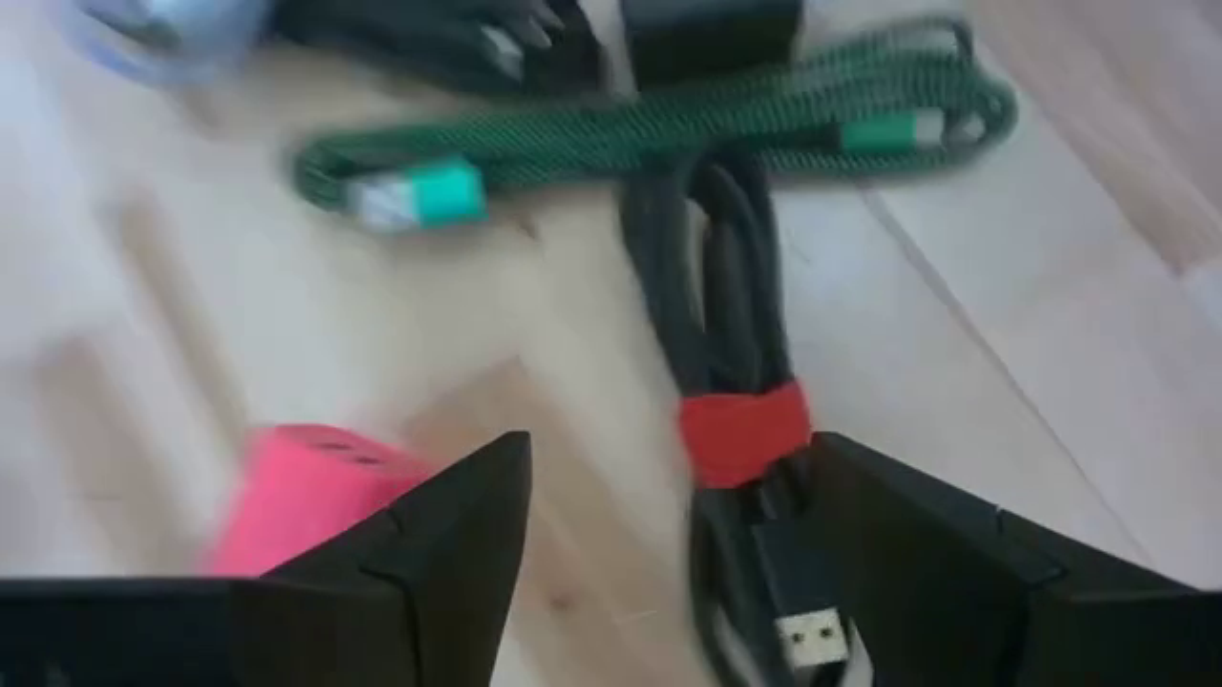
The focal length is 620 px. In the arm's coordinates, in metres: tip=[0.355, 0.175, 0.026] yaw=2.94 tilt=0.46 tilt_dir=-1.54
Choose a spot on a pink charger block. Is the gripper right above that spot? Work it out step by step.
Pink charger block: at (329, 476)
Spot straight below the gripper: (673, 445)
Gap right in the image ≈ -0.069 m
Gap up in the image ≈ -0.006 m
Image right, in the arm's axes = (cos(yaw), sin(yaw)) = (cos(2.94), sin(2.94)) = (-0.980, 0.200)
Image up, in the arm's axes = (-sin(yaw), cos(yaw)) = (-0.200, -0.980)
Move = gap right × image right + gap up × image up = -0.069 × (-0.980, 0.200) + (-0.006) × (-0.200, -0.980) = (0.069, -0.008) m
Target = tip + move = (0.355, 0.175) + (0.069, -0.008) = (0.424, 0.167) m
Distance to move = √(0.069² + (-0.008)²) = 0.069 m
Lined up (within 0.02 m)? 0.069 ≥ 0.02, so no
